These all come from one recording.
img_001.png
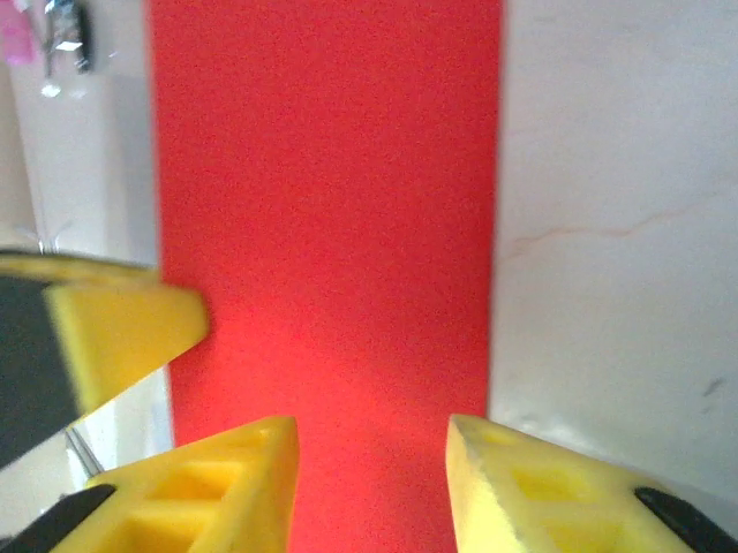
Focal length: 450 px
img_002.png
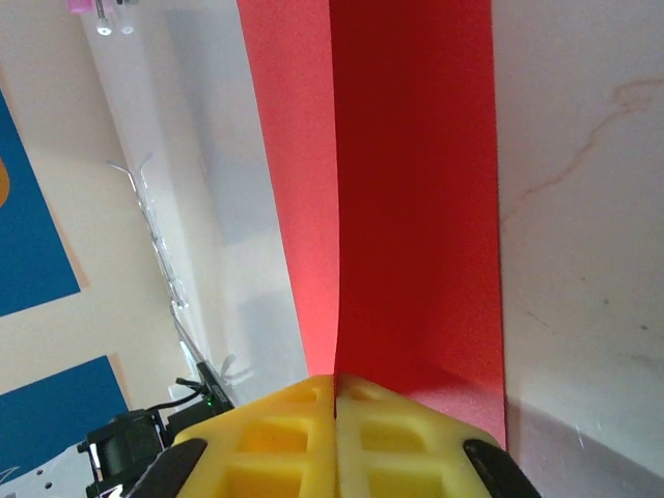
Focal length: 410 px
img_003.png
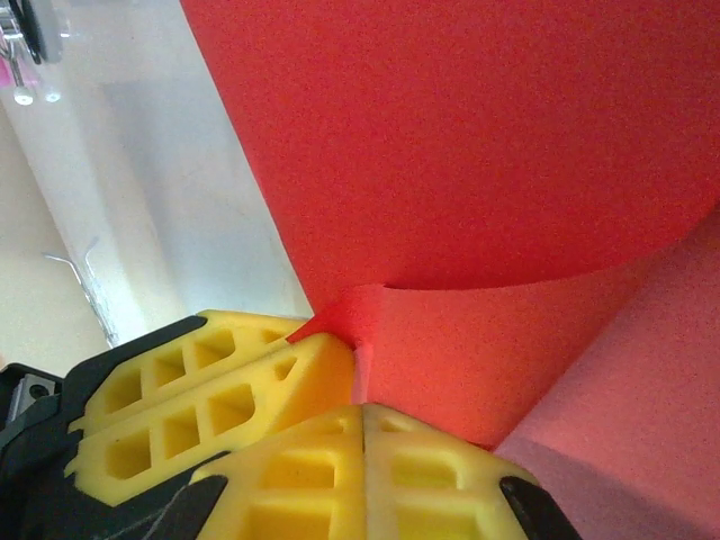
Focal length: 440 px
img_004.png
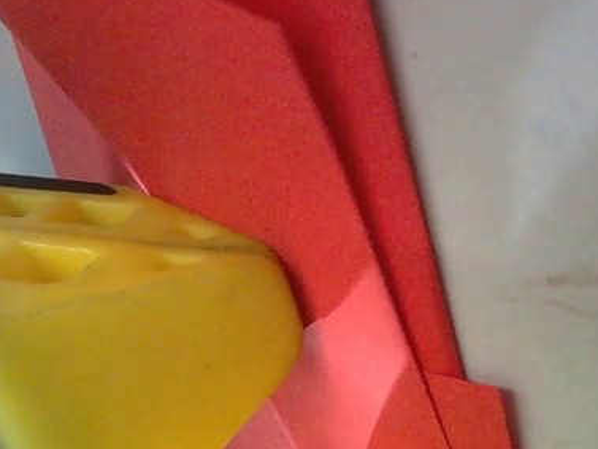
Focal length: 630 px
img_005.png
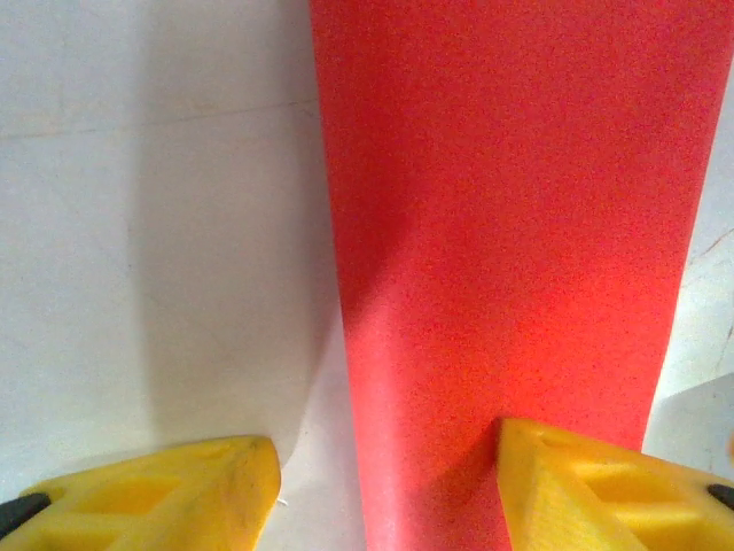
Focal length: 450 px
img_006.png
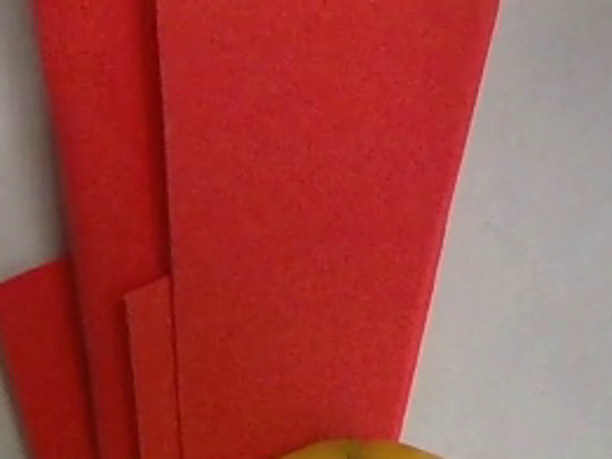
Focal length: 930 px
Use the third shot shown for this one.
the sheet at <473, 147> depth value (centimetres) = 7
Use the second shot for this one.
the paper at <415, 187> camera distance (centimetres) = 9
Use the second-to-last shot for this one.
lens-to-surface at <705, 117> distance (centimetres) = 9
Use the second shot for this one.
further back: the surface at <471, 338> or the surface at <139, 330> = surface at <139, 330>
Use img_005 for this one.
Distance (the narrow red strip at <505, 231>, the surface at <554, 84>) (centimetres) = 3
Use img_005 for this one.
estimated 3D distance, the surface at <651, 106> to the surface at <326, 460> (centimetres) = 10
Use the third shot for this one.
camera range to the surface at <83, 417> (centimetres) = 11
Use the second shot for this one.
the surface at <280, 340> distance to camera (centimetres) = 22
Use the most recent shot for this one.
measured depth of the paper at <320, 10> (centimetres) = 8
